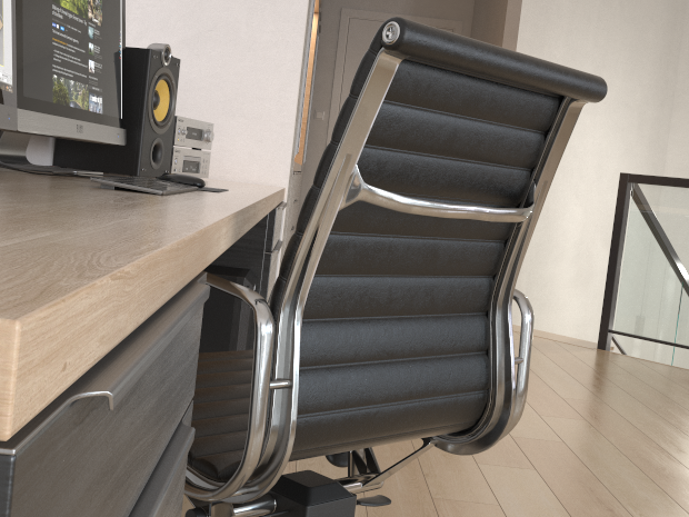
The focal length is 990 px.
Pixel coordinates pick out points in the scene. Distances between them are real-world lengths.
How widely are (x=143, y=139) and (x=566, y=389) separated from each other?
2490 millimetres

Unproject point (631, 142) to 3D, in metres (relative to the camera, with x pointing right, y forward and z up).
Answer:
(2.17, 7.52, 0.88)

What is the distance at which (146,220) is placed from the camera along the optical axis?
898 mm

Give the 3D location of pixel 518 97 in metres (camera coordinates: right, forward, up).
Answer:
(0.24, 1.34, 0.22)

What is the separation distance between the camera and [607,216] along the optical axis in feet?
24.3

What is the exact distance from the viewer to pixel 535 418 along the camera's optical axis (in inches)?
145

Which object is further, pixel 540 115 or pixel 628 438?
pixel 628 438

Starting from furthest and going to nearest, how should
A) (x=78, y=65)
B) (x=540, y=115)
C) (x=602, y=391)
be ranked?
(x=602, y=391) → (x=78, y=65) → (x=540, y=115)

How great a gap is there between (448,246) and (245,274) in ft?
4.09

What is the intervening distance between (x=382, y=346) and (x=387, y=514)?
3.97 feet

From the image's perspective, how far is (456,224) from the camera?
1380 mm

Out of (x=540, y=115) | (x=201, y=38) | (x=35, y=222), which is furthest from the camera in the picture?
(x=201, y=38)

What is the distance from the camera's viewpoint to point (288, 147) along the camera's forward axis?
3317 mm

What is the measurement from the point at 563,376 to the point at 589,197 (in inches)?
111

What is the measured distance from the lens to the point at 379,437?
4.51ft

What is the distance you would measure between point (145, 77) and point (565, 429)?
1996 mm

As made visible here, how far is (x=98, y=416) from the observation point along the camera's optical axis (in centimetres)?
49

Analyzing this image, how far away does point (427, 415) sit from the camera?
143 cm

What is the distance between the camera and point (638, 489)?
9.56 feet

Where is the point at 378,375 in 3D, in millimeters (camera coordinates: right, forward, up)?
(45, 1334, -157)

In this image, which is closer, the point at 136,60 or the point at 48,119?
the point at 48,119

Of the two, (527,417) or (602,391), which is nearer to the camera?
(527,417)

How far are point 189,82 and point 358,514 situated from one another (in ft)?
5.23
